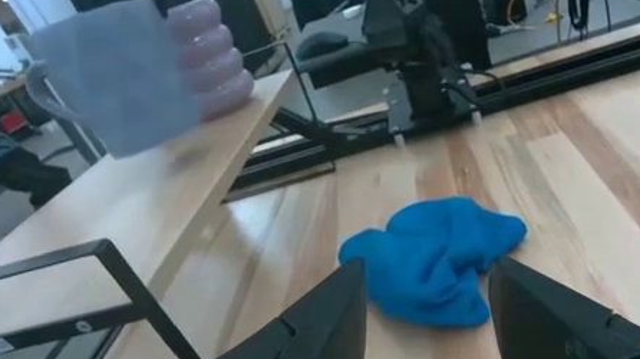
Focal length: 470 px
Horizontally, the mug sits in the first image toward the left.
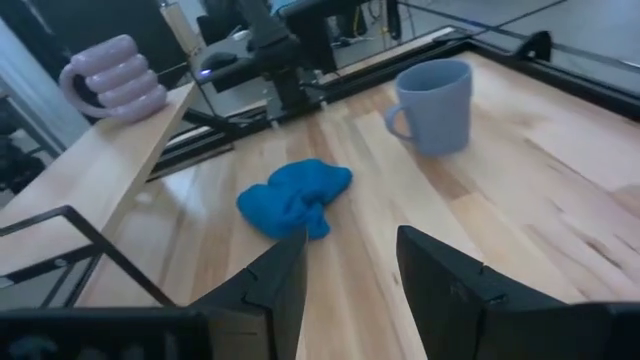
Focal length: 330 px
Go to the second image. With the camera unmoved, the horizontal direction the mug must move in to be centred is left.
